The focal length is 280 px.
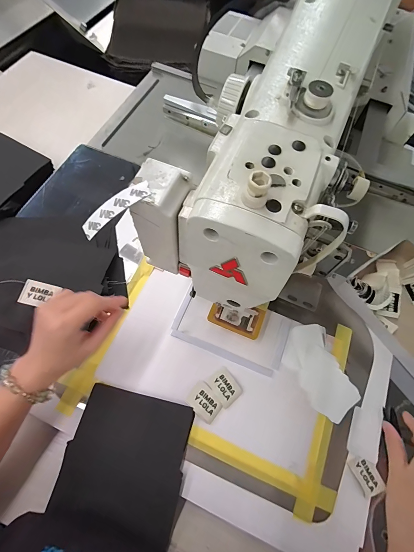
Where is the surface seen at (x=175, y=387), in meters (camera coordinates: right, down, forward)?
(-0.045, 0.160, 0.399)

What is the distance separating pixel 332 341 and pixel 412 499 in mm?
196

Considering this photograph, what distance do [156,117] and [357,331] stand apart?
62.0cm

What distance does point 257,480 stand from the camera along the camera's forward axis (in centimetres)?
36.6

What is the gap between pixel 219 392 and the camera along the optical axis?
39.3 centimetres

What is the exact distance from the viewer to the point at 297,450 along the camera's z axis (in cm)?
37.9

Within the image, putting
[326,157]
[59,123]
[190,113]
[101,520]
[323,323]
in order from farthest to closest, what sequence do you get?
1. [59,123]
2. [190,113]
3. [323,323]
4. [101,520]
5. [326,157]

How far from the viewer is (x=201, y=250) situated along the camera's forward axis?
252mm

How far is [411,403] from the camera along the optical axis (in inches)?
17.60

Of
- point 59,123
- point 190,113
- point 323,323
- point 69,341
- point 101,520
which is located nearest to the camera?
point 69,341

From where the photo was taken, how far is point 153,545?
34.2 cm

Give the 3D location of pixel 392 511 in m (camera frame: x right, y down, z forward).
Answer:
(0.208, 0.264, 0.313)

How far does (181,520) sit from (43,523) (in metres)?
0.162

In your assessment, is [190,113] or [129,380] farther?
[190,113]

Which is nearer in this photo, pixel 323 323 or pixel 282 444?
pixel 282 444

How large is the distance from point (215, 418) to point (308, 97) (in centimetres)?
39.6

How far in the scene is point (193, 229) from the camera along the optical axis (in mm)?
231

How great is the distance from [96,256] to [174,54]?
0.668m

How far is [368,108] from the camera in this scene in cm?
60.2

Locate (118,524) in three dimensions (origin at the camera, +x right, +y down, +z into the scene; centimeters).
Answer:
(-11.2, 31.5, 35.4)

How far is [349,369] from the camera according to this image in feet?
1.408

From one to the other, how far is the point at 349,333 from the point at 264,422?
7.57 inches
